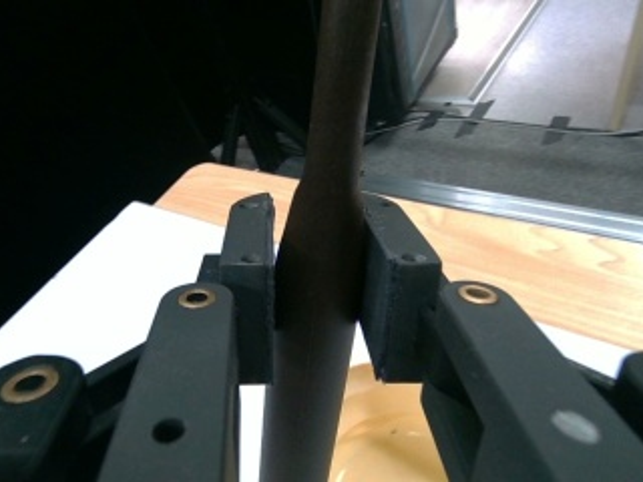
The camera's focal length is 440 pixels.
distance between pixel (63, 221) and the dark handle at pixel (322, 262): 114 centimetres
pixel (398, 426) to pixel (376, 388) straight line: 5 centimetres
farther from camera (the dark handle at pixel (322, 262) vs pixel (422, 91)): pixel (422, 91)
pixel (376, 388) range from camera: 21 centimetres
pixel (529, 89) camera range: 159 centimetres
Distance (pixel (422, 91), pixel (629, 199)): 84 centimetres
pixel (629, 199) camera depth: 117 centimetres
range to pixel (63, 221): 103 centimetres
